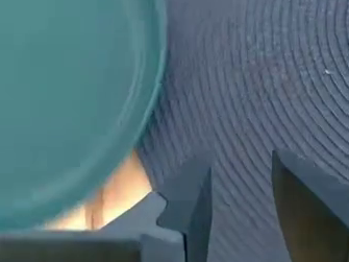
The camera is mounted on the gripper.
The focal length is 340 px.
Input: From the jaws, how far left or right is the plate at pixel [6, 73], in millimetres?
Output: 136 millimetres left.
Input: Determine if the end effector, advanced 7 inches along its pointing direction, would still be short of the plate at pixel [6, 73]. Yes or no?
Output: No.
